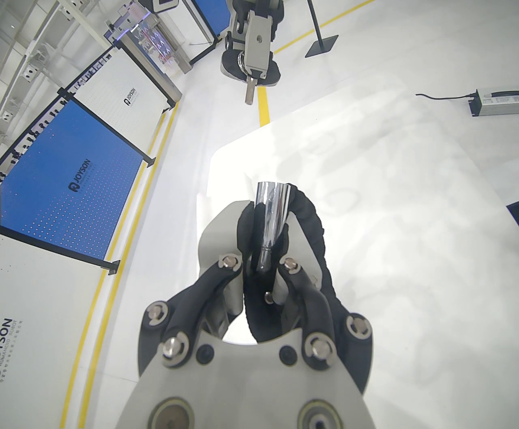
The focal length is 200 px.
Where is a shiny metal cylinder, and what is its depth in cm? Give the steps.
Position in the image: (271, 210)
Opposite edges: (266, 272), (274, 182)
Size in the image = sqrt((274 - 266)**2 + (272 - 182)**2) = 90 px
Real size ~ 5.0 cm
Depth = focal length * real size / size in the image = 200 * 5.0 / 90 = 11.1 cm
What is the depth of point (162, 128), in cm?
311.6
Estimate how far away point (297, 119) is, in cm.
58.3
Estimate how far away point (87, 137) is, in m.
1.981
